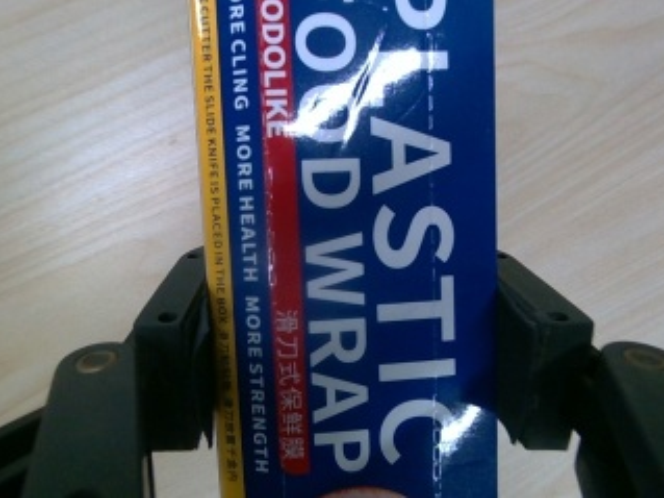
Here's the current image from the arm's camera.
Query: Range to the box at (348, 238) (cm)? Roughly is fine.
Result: 8 cm
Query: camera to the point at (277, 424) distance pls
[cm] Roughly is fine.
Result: 8 cm
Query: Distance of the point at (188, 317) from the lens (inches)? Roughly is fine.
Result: 3 in
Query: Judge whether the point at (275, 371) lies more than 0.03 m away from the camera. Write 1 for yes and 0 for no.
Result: 1
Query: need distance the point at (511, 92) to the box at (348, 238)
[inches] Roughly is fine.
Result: 6 in
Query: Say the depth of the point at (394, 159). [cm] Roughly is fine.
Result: 8 cm
